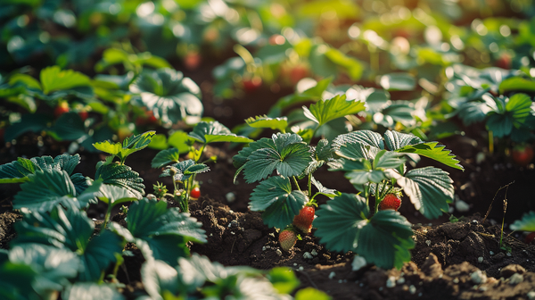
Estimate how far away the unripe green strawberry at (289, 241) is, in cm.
136.0
